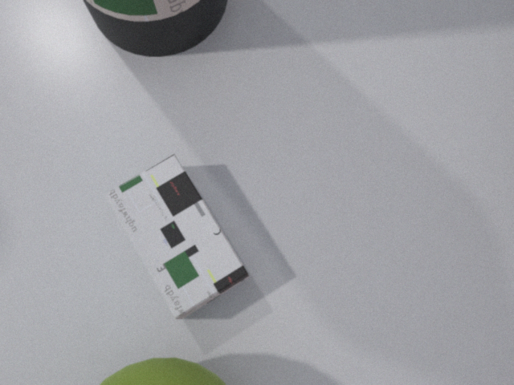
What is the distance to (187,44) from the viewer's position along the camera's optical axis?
0.319 metres

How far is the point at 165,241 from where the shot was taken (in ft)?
0.890

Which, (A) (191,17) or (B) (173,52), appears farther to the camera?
(B) (173,52)

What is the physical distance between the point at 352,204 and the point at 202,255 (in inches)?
3.62

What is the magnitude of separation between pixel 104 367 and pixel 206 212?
0.100 meters

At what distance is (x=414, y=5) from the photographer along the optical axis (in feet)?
1.089

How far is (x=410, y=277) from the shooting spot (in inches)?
11.50

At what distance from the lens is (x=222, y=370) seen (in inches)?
11.05

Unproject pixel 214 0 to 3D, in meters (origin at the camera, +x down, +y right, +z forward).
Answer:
(-0.111, -0.024, 0.304)

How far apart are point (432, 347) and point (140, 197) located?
17.5cm

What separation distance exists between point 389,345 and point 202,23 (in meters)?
0.211

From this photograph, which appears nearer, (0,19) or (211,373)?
(211,373)

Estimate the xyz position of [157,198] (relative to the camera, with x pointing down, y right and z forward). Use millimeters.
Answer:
(3, -52, 277)

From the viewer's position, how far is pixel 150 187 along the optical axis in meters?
0.278

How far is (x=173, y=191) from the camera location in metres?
0.278

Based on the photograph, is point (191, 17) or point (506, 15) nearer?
point (191, 17)

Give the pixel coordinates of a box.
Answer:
[177,237]

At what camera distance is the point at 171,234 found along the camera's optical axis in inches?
10.71
